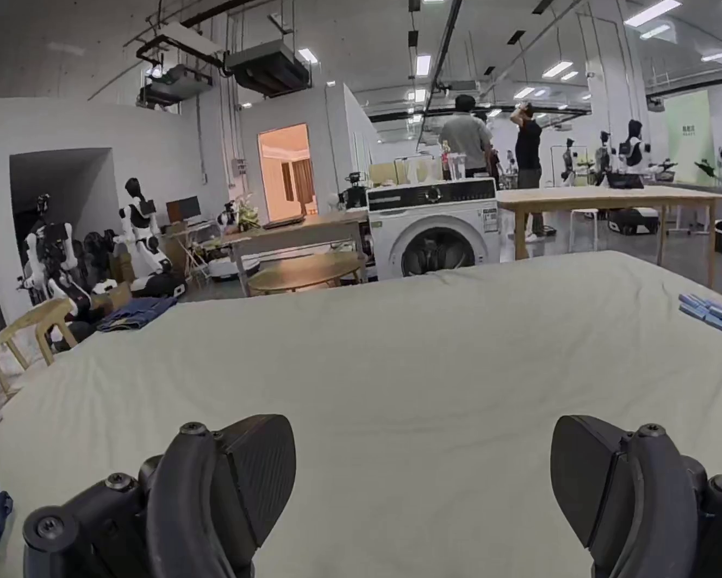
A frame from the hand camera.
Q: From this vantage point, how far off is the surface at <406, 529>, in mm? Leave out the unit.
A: 233
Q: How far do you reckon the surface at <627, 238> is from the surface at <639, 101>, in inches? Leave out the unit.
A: 150.2
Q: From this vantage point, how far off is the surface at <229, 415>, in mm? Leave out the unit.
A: 442
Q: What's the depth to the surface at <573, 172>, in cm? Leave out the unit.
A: 483.0
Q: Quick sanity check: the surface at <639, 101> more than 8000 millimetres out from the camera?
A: No.
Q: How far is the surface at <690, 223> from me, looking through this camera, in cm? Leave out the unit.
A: 244.9
